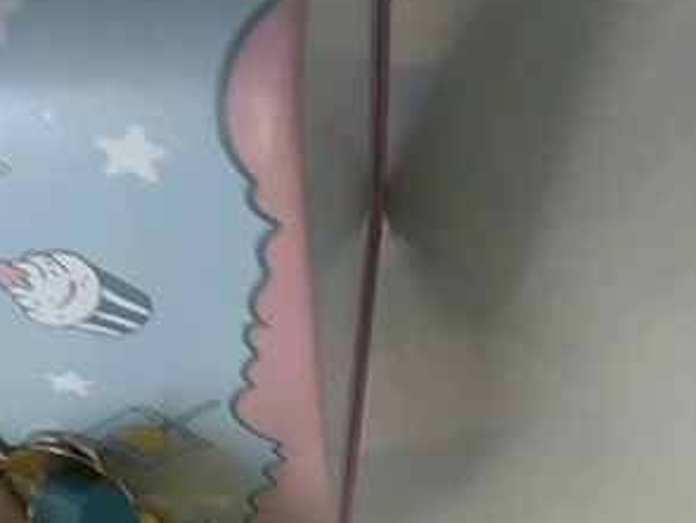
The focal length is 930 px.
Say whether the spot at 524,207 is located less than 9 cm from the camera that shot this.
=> No
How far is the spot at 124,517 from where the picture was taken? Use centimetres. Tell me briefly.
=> Looks like 13.2 cm.
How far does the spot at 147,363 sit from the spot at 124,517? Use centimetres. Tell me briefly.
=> approx 3.3 cm
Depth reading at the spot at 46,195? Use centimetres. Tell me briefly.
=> 8.9 cm from the camera.
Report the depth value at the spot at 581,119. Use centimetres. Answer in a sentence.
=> It's about 18.9 cm away.
